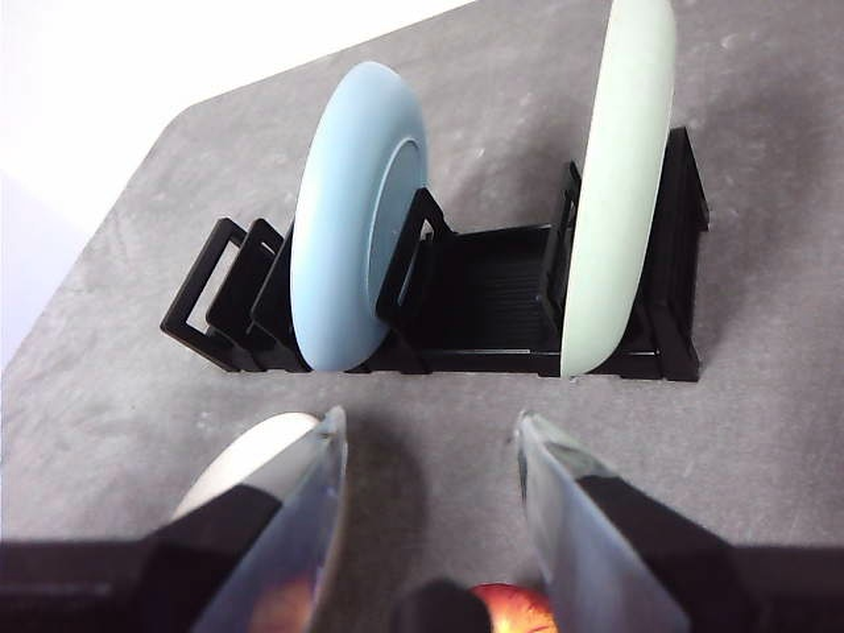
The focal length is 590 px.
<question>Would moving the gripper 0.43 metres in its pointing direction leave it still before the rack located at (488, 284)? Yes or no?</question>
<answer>No</answer>
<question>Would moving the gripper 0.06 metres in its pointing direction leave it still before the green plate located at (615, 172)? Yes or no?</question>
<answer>Yes</answer>
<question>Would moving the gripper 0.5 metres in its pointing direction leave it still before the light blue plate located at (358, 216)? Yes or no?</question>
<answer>No</answer>
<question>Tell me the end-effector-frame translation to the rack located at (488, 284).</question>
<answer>0.043 metres to the right; 0.067 metres down; 0.308 metres forward</answer>
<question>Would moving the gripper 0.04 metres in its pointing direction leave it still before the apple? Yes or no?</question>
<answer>Yes</answer>
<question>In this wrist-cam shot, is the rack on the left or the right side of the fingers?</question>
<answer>right</answer>
